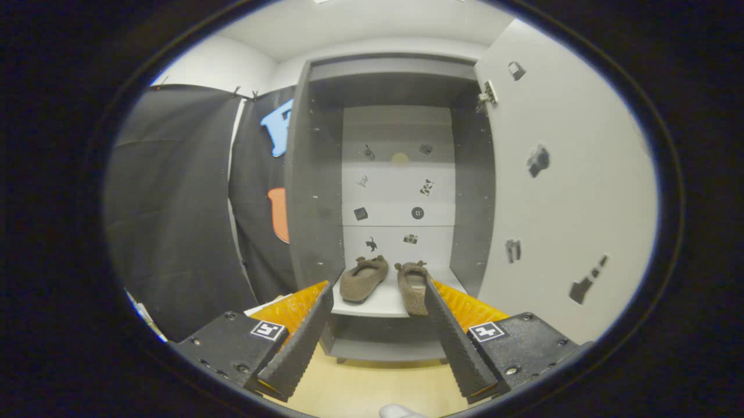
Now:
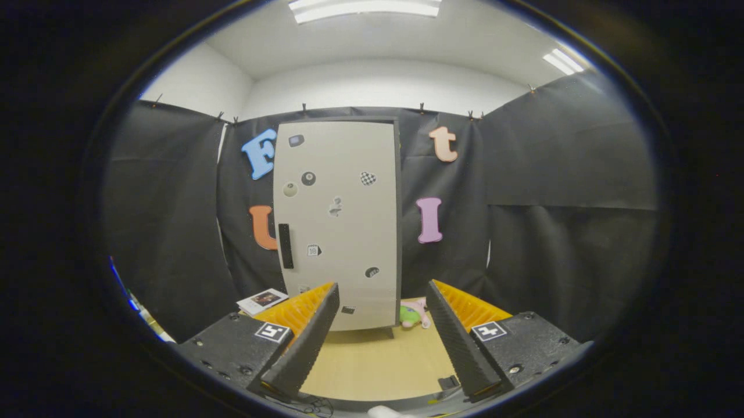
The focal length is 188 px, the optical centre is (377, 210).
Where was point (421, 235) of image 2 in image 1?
hidden
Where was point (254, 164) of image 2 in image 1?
[275, 138]
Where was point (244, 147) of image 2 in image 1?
[264, 121]
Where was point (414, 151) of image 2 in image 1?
hidden
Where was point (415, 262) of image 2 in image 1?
hidden
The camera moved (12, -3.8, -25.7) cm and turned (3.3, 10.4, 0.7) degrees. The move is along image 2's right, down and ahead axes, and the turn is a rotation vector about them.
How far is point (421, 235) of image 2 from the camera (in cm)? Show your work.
In image 1: hidden, so can't triangulate
Depth ≈ 108.6 cm
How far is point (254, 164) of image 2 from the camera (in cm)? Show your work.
In image 1: (275, 138)
Lens distortion: too large to triangulate
Depth ≈ 95.4 cm
